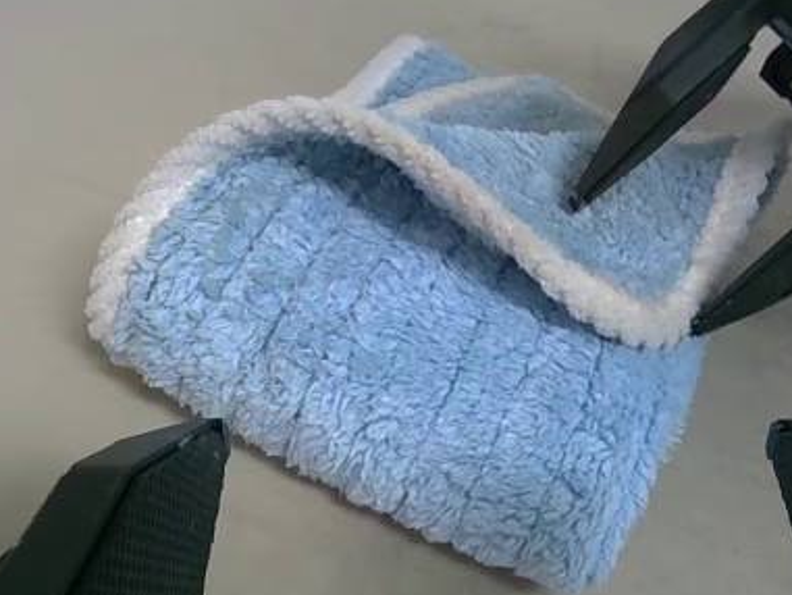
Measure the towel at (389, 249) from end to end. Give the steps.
Physical span ≈ 12.3 cm
Edges: (163, 162), (699, 368)
Span in pixels = √((699 − 163)² + (368 − 162)²) = 574 px
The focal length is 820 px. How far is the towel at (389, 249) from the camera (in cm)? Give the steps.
Depth = focal length × physical span ÷ span in pixels = 820 × 12.3 ÷ 574 = 17.6 cm
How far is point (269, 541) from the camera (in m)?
0.15
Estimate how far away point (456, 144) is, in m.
0.18
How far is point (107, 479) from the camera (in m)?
0.07
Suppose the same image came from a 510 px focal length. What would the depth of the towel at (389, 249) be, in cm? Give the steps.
Depth = focal length × physical span ÷ span in pixels = 510 × 12.3 ÷ 574 = 10.9 cm
